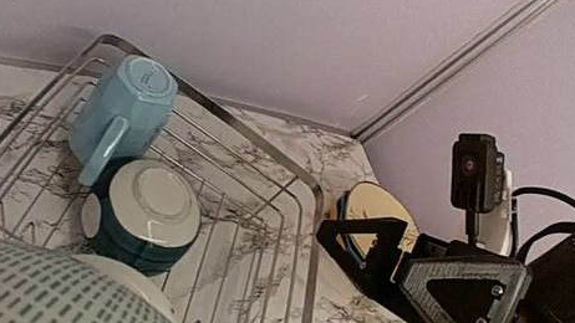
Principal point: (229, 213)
> I need the 3D location of the pale blue mug in the camera's coordinate frame (x right, y down, z forward). What is it in inches?
(-3.4, -3.7, 13.8)
